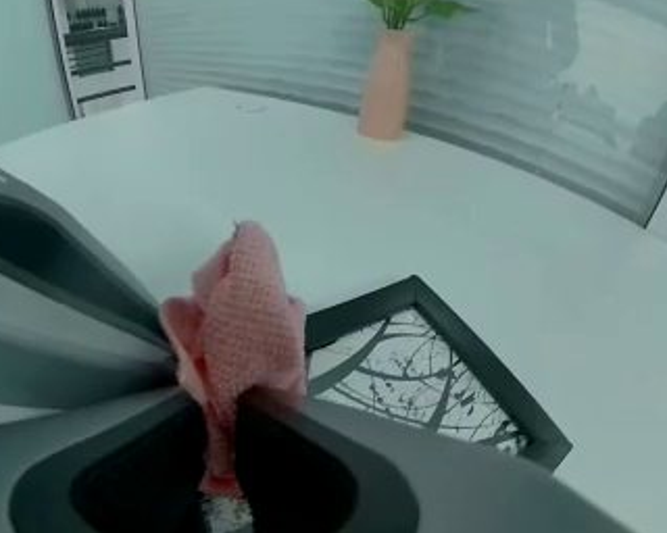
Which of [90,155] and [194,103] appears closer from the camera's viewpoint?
[90,155]

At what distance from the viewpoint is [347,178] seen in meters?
0.288

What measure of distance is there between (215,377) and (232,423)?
1.8cm

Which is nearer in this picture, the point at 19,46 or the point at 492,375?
the point at 492,375

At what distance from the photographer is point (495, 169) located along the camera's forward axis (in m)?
0.365

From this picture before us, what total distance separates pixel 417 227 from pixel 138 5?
2.833ft

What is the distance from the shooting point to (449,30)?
0.347m

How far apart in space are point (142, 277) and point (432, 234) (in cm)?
20.2

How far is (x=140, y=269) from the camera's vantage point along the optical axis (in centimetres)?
16.4

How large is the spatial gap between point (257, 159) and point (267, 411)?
0.865 ft

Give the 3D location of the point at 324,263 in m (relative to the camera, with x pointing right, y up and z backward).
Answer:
(-0.006, 0.002, -0.198)

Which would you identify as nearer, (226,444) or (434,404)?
(226,444)

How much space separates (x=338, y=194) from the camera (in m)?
0.264

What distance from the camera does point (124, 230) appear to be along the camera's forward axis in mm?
187

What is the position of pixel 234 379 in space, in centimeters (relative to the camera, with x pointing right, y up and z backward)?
(-3.0, -3.8, -9.8)

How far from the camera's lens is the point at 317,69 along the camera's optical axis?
1.502 feet

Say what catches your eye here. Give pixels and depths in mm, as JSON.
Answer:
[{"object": "cloth", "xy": [234, 315], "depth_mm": 100}]

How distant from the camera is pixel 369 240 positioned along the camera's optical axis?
0.731 ft
